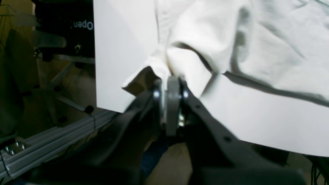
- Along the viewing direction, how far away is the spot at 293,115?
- 6.5 in
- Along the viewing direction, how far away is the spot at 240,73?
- 6.9 in
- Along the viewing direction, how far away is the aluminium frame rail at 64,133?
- 17.5 in
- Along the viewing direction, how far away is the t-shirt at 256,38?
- 6.4 in
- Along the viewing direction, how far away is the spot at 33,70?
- 50.6 in
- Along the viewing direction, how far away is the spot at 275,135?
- 6.9 in
